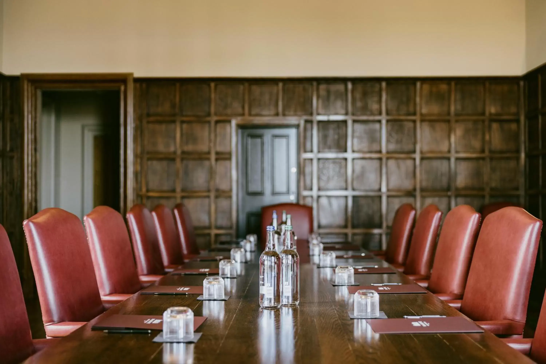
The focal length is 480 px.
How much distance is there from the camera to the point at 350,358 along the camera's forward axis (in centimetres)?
113

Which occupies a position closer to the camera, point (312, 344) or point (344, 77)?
point (312, 344)

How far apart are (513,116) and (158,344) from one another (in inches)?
219

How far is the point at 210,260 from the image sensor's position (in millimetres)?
3135

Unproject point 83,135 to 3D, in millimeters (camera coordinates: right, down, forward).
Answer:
(-3137, -772, 7953)

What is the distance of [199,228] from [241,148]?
1106mm

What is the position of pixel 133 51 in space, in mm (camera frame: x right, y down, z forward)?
(-1677, -1570, 5766)

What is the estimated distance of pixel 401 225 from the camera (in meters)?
3.96

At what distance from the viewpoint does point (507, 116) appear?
5.67 m

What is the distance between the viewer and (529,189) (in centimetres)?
559

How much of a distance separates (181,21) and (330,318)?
5.03 m

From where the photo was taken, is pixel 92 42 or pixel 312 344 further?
pixel 92 42

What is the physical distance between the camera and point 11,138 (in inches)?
227

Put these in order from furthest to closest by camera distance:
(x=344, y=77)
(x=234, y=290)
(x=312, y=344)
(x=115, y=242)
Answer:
1. (x=344, y=77)
2. (x=115, y=242)
3. (x=234, y=290)
4. (x=312, y=344)

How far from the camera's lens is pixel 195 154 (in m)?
5.81

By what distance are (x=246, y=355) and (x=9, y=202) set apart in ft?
18.1

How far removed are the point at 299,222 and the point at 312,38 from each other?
2.36 meters

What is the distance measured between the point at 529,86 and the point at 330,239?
2.91 metres

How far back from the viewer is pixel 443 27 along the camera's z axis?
5.73 metres

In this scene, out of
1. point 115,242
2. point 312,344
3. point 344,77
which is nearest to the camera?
point 312,344

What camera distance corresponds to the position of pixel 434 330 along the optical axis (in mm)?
1363

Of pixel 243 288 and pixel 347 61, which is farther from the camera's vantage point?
pixel 347 61

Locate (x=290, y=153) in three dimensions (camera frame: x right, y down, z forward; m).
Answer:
(0.22, -0.35, 5.89)
